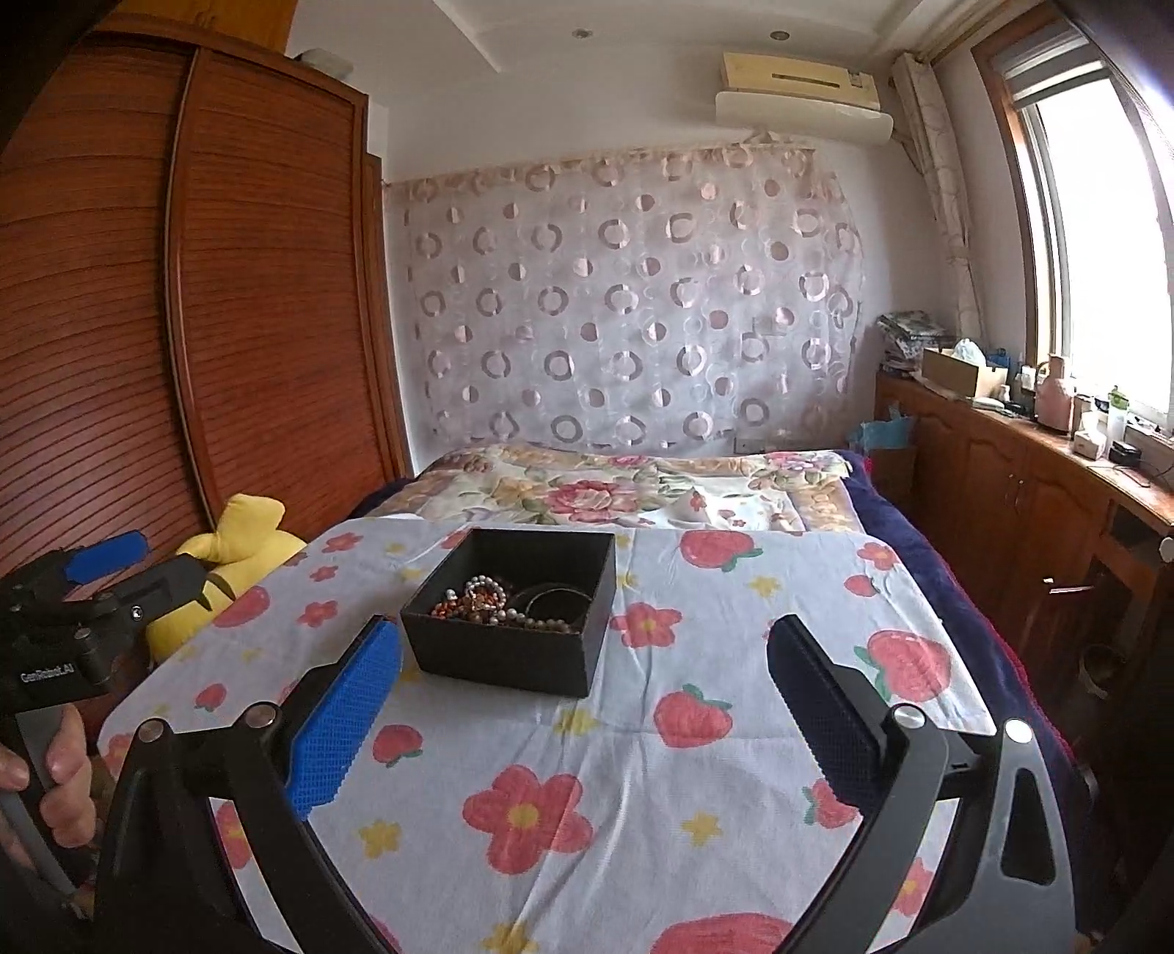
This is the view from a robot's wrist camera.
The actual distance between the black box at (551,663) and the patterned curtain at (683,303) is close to 78.6 inches.
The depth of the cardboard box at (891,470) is 61.1 inches.
